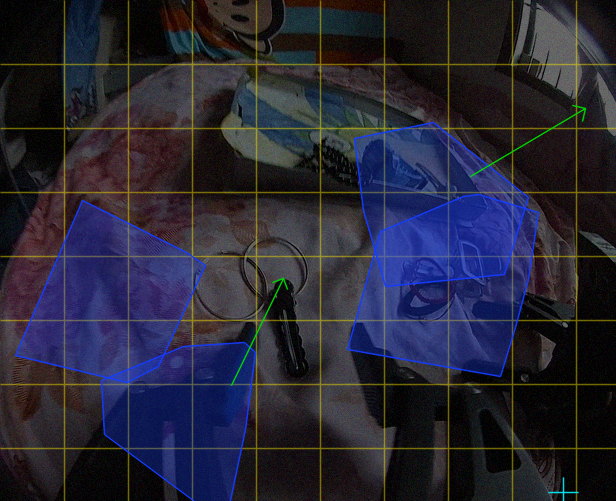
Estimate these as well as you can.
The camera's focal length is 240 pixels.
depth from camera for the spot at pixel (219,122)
Roughly 233 millimeters from the viewpoint.
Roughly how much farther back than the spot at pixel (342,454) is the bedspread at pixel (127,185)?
92 millimeters farther.
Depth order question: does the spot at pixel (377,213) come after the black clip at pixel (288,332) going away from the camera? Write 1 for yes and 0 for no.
1
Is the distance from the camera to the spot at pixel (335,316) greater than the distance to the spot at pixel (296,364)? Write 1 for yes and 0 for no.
1
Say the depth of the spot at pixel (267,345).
125 millimeters.
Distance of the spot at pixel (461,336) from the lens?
It's roughly 153 millimeters from the lens.
